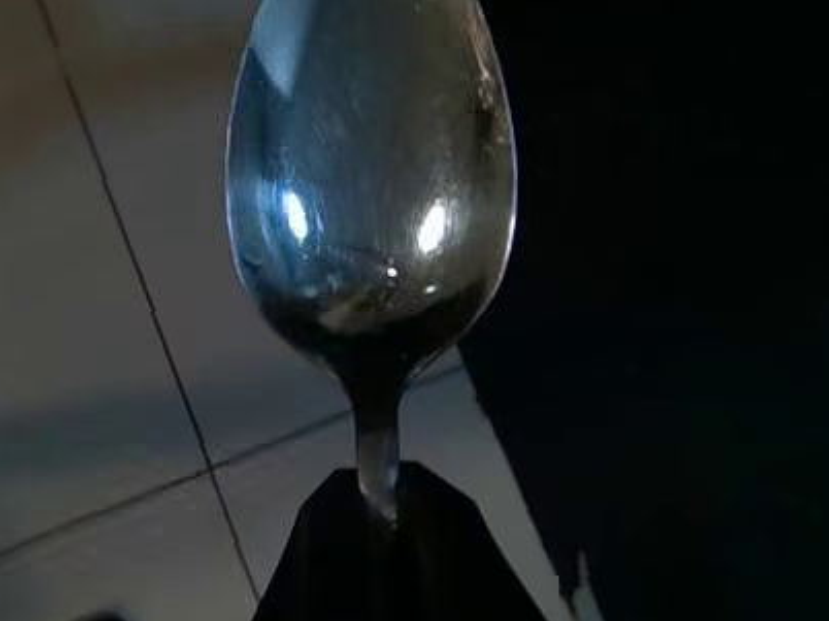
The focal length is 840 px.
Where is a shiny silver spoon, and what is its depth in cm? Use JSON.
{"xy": [370, 143], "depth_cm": 11.2}
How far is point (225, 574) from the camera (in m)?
0.66
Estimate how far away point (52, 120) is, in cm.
75.3
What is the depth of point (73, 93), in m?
0.75
